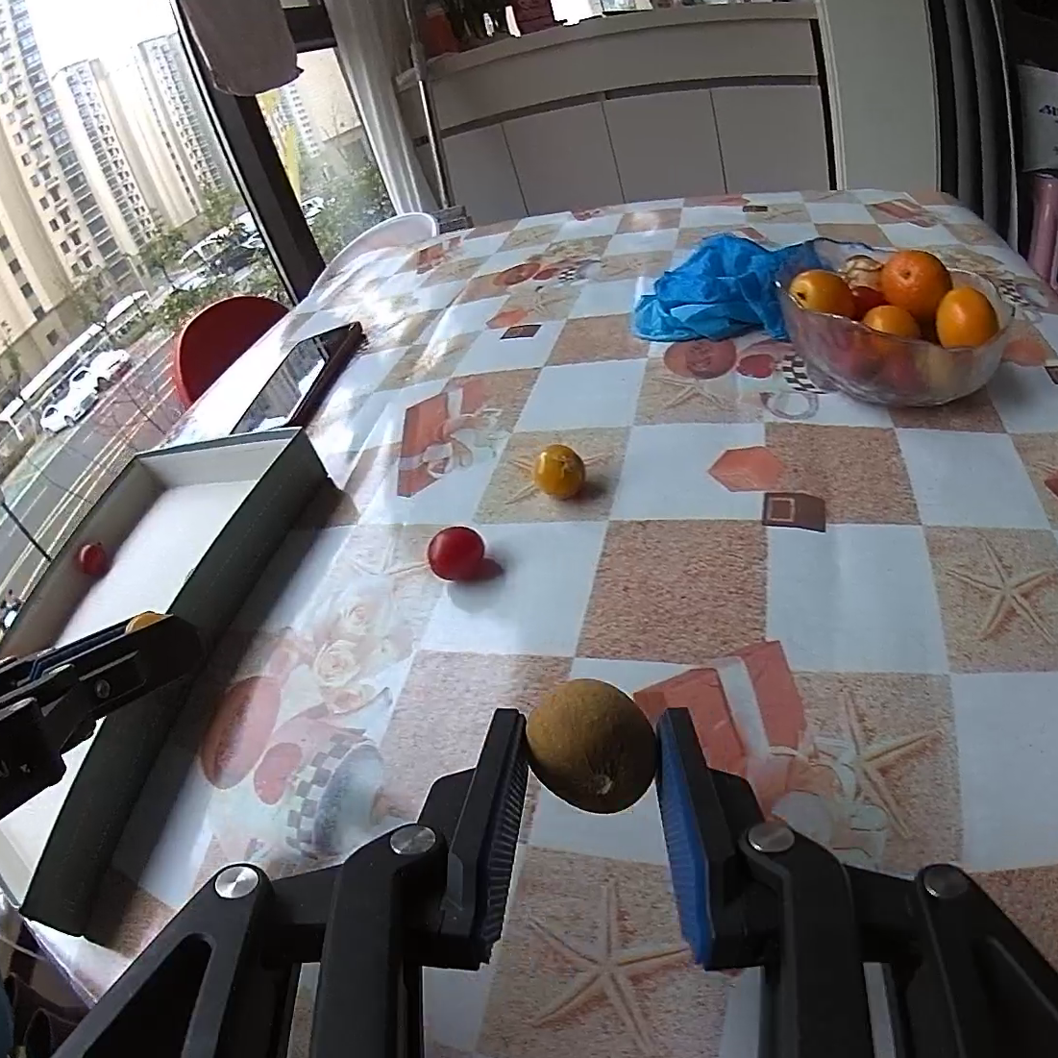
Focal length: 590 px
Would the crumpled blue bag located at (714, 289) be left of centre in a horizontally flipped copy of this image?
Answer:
Yes.
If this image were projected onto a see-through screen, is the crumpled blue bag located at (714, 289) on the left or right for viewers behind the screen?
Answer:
Left.
